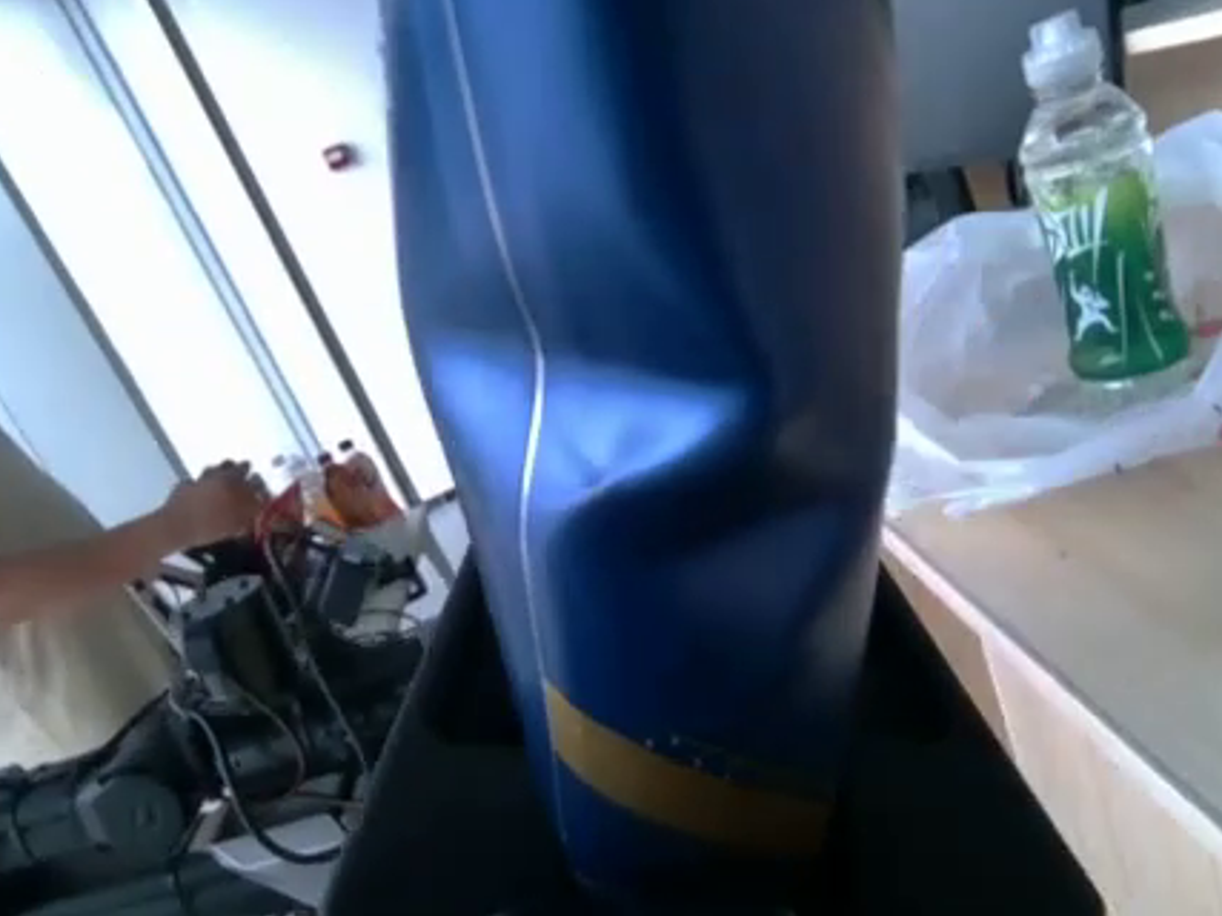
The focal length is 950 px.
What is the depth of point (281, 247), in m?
3.573
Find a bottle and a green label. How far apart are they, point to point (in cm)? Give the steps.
Bottle: at (1086, 153), depth ≈ 59.7 cm
Green label: at (1103, 236), depth ≈ 61.9 cm
Gap in the image plane ≈ 5.2 cm
Depth gap = 61.9 − 59.7 = 2.2 cm
Distance = √(gap in the image plane² + depth gap²) = √(5.2² + 2.2²) = 5.6 cm
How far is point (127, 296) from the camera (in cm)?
360.6
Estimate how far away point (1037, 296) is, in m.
0.714
